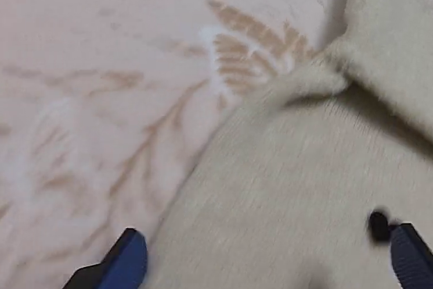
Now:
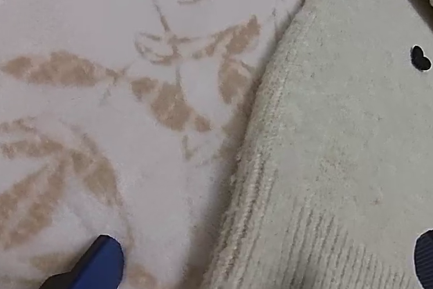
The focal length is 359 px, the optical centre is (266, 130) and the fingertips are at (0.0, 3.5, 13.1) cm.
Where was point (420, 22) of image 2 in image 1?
[383, 145]
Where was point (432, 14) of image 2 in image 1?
[398, 124]
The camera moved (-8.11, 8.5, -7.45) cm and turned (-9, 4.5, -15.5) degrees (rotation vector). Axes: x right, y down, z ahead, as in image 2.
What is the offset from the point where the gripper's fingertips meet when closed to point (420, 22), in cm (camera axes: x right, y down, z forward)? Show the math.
Match in image 1: (383, 145)
Lens distortion: too large to triangulate
Depth by eye ≈ 27.2 cm
Right of the camera ≈ 12.9 cm
Down from the camera ≈ -9.0 cm
Offset = (right, down, depth) - fingertips = (12.9, -9.0, 27.2) - (0.0, 3.5, 13.1) = (12.9, -12.5, 14.1) cm
Would closing now pinch that exact spot? no
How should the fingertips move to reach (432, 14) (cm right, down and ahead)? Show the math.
Match in image 1: (398, 124)
Lens distortion: too large to triangulate
Depth by eye ≈ 29.6 cm
Right of the camera ≈ 15.4 cm
Down from the camera ≈ -10.8 cm
Offset = (right, down, depth) - fingertips = (15.4, -10.8, 29.6) - (0.0, 3.5, 13.1) = (15.4, -14.3, 16.5) cm
Would closing now pinch that exact spot? no
